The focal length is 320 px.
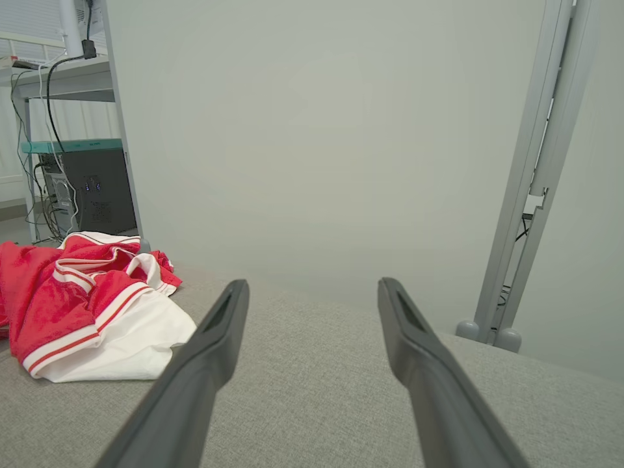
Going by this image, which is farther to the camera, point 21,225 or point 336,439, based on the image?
point 21,225

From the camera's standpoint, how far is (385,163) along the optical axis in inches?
24.52

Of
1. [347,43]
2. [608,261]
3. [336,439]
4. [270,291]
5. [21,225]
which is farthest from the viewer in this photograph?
[21,225]

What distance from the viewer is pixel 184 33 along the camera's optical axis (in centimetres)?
77.5

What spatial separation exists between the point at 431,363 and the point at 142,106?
102.6cm

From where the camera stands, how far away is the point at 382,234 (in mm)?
654

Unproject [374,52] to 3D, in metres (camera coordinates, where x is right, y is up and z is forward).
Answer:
(0.110, 0.323, 0.592)

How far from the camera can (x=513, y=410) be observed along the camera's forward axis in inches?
9.45

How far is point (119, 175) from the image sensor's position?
1.595m

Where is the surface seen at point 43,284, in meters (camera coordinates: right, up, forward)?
(-0.288, -0.054, 0.330)

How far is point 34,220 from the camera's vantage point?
1522 mm

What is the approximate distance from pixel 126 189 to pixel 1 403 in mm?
1635

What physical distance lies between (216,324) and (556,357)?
695 mm

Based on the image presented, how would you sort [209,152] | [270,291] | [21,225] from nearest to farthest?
[270,291] < [209,152] < [21,225]

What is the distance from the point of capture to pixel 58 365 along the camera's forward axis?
0.255 meters

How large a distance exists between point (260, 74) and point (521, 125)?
510 millimetres

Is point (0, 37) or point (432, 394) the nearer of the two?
point (432, 394)

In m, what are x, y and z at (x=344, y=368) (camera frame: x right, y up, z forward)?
(0.029, -0.121, 0.277)

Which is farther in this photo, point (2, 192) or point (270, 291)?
point (2, 192)

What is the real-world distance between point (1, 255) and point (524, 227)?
0.763m

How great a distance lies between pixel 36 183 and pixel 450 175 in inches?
71.77

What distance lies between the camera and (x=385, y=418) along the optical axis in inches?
8.80

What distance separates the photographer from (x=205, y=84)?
77.9 centimetres
